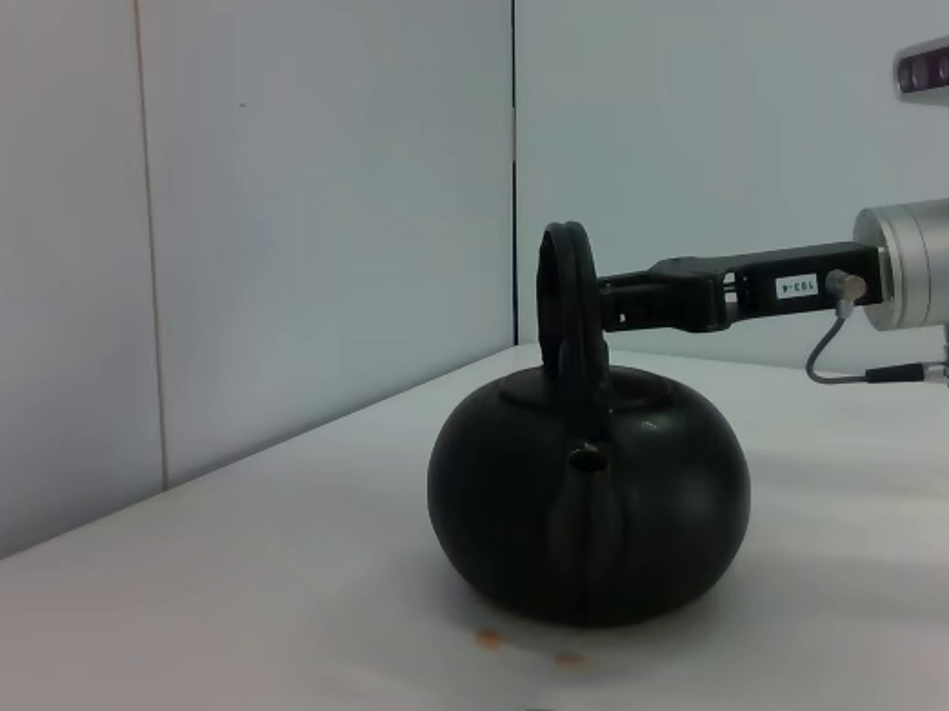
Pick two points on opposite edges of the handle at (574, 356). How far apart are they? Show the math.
Physical size ≈ 8.4 cm
Edges: (555, 222), (586, 435)
Size in pixels = √((586 − 555)² + (435 − 222)²) = 215 px
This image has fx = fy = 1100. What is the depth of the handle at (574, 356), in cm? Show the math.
Distance from the camera = focal length × physical size / size in pixels = 1100 × 8.4 / 215 = 43.0 cm
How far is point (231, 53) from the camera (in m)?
0.643
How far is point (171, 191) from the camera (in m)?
0.615
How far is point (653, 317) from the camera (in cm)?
47.7
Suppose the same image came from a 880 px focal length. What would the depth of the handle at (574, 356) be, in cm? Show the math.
Distance from the camera = focal length × physical size / size in pixels = 880 × 8.4 / 215 = 34.4 cm
